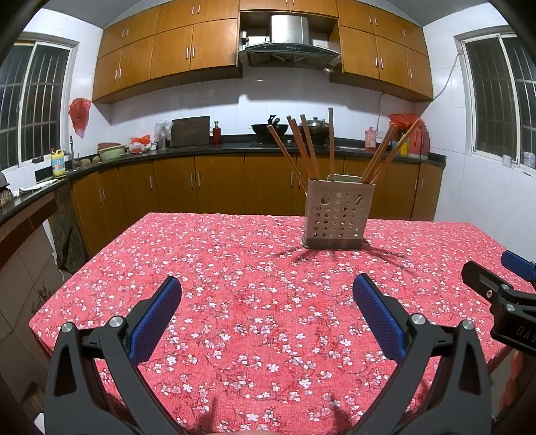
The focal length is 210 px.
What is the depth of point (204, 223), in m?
0.523
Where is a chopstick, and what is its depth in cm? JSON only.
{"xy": [315, 162], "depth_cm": 33.5}
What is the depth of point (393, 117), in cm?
177.3
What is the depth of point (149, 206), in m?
1.569
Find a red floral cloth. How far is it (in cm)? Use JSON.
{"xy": [267, 342], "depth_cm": 21.1}
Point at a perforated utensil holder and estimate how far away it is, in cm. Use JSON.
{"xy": [337, 207], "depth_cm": 38.3}
